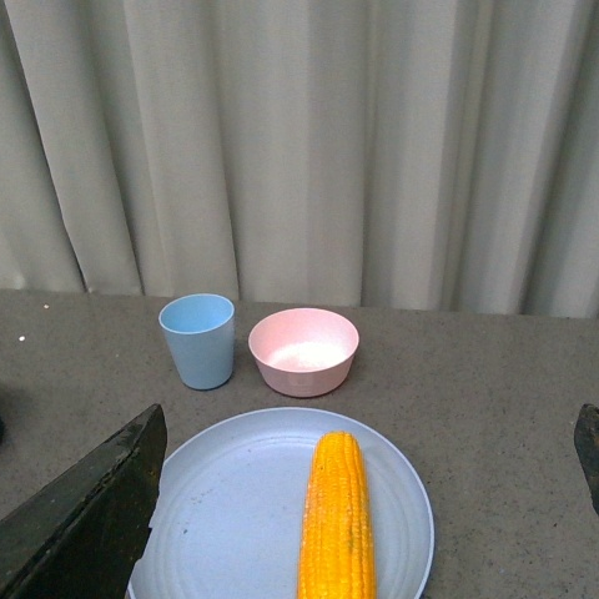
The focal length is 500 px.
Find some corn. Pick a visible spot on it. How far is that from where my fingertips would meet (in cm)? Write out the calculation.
Where the fingertips would meet: at (359, 417), depth ≈ 10.0 cm
Corn: at (337, 548), depth ≈ 32.4 cm
Ahead = object depth − fingertip depth = 32.4 − 10.0 = 22.4 cm
Right of the fingertips ≈ 0.4 cm
Down from the fingertips ≈ 13.7 cm
Distance = √(ahead² + right² + down²) = √(22.4² + 0.4² + 13.7²) = 26.3 cm
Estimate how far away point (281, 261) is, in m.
0.670
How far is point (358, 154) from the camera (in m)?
0.596
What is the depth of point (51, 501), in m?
0.071
